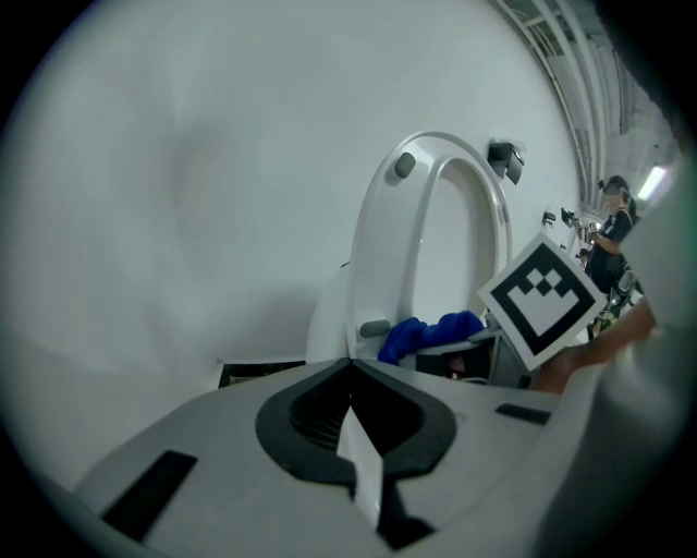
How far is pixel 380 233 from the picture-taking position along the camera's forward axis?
0.169 meters

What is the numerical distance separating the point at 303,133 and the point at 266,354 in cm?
70.1

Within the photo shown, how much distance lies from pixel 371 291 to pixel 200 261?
18.64 inches

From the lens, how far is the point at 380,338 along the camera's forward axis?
184mm

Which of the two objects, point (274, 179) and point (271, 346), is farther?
point (271, 346)

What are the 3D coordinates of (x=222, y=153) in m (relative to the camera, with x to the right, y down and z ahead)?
(-0.294, -0.291, 0.270)

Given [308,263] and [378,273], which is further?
[308,263]

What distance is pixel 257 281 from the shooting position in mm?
439

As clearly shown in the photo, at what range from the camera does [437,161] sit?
0.179 meters

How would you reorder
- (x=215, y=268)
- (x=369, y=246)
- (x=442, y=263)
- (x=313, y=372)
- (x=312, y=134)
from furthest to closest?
(x=215, y=268) → (x=312, y=134) → (x=442, y=263) → (x=369, y=246) → (x=313, y=372)

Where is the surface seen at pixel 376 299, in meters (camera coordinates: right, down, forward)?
(0.030, 0.023, 0.180)

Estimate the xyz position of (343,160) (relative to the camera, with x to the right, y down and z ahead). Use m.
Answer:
(-0.014, -0.297, 0.364)

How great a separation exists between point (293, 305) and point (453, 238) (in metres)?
0.459

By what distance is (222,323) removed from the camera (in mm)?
455

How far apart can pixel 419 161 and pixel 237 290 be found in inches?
20.59

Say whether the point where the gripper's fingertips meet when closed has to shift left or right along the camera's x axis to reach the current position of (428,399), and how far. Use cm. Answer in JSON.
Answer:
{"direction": "right", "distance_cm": 2.6}

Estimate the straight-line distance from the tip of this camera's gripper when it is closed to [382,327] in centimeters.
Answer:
7.9

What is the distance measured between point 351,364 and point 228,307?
1.681 ft

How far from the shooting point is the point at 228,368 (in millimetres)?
526

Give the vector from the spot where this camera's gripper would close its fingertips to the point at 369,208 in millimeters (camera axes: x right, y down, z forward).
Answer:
(13, -124, 49)

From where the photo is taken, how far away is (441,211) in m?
0.214

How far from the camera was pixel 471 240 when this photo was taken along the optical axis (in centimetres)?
25.3

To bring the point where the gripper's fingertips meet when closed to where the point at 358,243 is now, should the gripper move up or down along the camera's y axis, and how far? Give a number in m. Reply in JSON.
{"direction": "up", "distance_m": 0.088}

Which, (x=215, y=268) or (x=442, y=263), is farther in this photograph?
(x=215, y=268)

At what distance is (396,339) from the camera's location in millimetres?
170

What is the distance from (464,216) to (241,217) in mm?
482

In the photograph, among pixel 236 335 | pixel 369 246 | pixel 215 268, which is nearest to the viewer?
pixel 369 246
